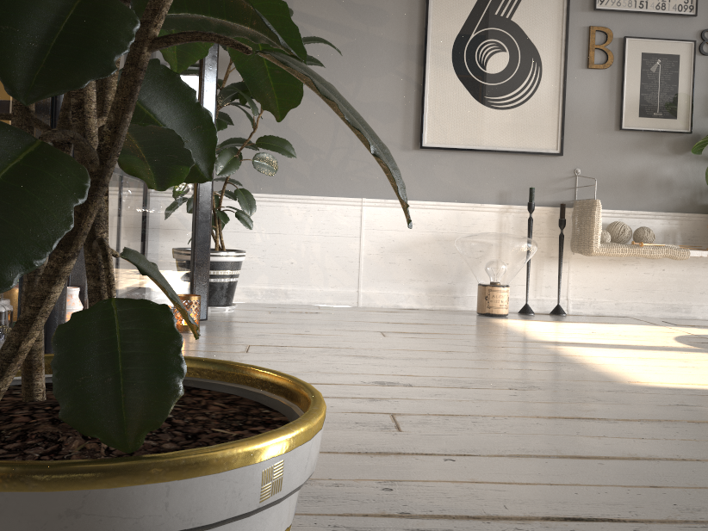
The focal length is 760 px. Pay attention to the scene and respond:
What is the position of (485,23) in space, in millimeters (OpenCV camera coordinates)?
(731, -1346, 4198)

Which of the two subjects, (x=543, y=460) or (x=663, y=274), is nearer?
(x=543, y=460)

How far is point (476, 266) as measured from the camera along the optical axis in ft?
12.9

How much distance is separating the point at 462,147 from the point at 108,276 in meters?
3.87

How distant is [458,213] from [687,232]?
133 cm

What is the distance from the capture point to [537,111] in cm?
425

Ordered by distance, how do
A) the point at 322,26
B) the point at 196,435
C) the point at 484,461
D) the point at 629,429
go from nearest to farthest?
the point at 196,435, the point at 484,461, the point at 629,429, the point at 322,26

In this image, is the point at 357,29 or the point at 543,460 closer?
the point at 543,460

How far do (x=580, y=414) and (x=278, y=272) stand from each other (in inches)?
99.9

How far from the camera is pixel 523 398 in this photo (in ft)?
6.65

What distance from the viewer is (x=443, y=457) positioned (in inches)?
57.9

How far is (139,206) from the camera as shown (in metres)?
2.95

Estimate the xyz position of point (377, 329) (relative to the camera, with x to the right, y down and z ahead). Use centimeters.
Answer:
(10, 27, 328)

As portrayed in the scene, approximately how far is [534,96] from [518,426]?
2897 mm

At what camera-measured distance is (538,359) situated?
2686mm

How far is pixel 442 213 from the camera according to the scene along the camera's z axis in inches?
168

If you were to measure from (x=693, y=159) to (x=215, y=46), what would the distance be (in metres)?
2.81

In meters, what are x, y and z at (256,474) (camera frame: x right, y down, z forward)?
(-0.06, 0.13, 0.47)

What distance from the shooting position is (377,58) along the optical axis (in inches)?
165

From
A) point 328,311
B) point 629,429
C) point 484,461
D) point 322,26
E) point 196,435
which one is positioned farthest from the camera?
point 322,26

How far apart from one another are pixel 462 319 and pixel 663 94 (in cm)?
181

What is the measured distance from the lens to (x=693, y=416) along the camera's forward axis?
190 centimetres
